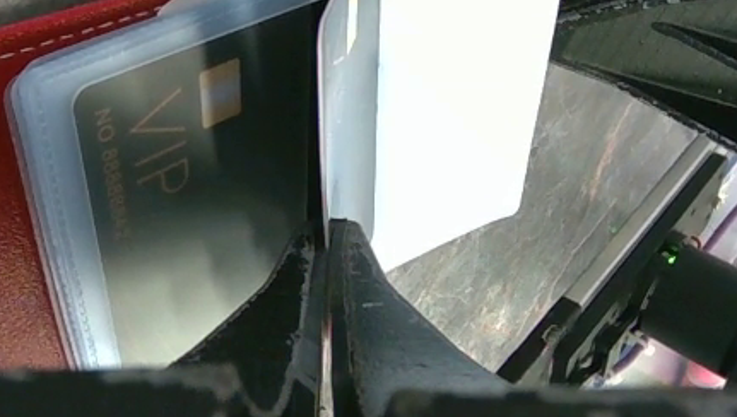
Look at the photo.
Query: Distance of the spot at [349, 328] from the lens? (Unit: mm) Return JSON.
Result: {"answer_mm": 92}
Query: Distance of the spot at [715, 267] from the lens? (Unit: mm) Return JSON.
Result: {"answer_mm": 440}
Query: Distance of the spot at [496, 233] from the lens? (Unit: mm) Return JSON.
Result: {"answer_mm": 277}
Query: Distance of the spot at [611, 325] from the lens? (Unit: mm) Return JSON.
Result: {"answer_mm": 436}
